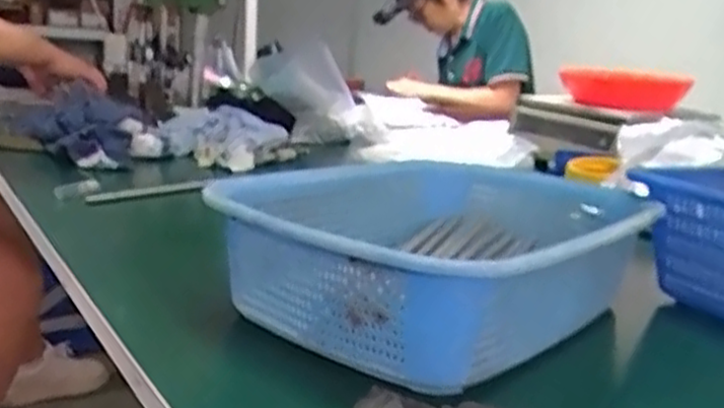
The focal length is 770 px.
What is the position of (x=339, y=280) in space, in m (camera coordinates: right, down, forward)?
(-0.013, 0.045, 0.448)

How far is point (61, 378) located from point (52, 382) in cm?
2.1

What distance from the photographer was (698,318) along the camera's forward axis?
0.624m

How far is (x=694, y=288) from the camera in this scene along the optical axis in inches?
24.83

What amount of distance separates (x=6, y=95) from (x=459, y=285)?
41.51 inches

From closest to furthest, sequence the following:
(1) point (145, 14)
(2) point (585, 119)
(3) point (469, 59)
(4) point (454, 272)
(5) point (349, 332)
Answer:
(4) point (454, 272) → (5) point (349, 332) → (2) point (585, 119) → (1) point (145, 14) → (3) point (469, 59)

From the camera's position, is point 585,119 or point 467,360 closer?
point 467,360

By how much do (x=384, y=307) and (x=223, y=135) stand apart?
684mm

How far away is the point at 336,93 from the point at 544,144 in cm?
33.0

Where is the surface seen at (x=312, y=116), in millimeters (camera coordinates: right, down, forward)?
(-78, -139, 1219)

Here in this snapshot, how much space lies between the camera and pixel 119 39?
160.8 cm

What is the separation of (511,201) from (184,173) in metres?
0.491

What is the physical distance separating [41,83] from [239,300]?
36.94 inches

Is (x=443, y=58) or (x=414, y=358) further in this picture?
(x=443, y=58)

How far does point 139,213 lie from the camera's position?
49.28 inches

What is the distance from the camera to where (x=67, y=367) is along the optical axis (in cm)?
180.0

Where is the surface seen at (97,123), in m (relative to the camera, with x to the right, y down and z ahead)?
(-0.327, -0.100, 0.949)

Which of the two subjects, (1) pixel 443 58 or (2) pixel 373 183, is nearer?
(2) pixel 373 183

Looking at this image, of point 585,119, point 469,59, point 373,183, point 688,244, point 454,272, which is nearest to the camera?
point 454,272

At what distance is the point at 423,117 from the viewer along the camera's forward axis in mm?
1240

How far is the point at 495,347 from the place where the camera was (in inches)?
17.39

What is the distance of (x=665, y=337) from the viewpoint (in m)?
0.626

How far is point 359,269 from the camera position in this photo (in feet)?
1.419
